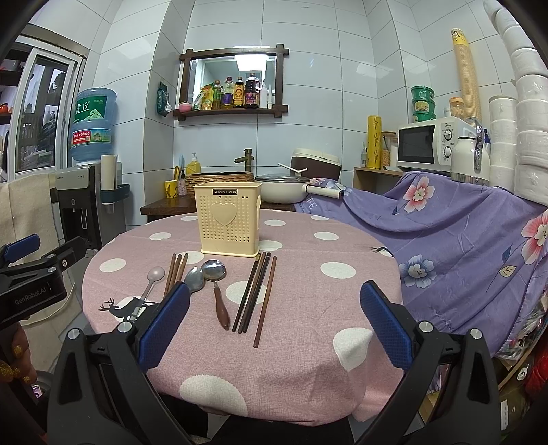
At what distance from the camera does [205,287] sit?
33.6 centimetres

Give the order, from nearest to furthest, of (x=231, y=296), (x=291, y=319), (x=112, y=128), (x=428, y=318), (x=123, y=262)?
(x=291, y=319), (x=231, y=296), (x=123, y=262), (x=428, y=318), (x=112, y=128)

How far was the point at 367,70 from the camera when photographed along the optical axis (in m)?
1.208

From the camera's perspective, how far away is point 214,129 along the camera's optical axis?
4.258ft

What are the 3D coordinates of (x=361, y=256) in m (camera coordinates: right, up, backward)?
(0.203, -0.084, -0.456)

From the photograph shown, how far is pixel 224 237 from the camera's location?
45.2 centimetres

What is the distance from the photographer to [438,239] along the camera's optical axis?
1.734ft

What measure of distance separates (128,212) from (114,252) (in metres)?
0.725

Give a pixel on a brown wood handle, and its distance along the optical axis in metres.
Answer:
[221, 311], 0.269 metres

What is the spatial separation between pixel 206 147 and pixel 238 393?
1417 mm

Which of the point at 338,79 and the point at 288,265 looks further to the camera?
the point at 338,79

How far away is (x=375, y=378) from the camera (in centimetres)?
17.5

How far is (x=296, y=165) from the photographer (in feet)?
3.937

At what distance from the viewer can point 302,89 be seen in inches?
49.29

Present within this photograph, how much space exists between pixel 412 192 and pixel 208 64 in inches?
60.42

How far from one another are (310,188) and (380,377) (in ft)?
2.856

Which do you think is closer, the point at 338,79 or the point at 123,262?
the point at 123,262

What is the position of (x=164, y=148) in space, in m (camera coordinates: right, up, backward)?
(-0.704, 0.466, -1.179)
